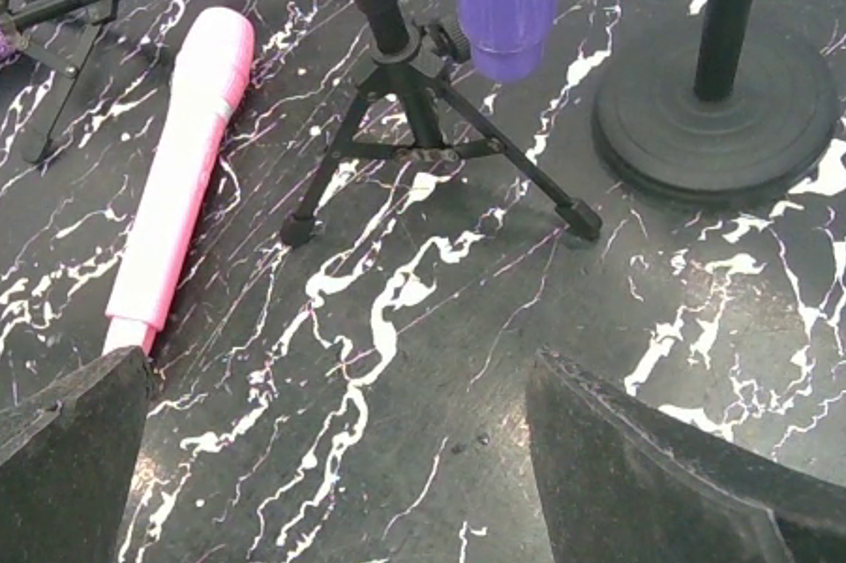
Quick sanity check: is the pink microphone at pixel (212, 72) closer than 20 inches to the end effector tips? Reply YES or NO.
YES
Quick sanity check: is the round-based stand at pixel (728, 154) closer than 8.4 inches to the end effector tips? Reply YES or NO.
NO
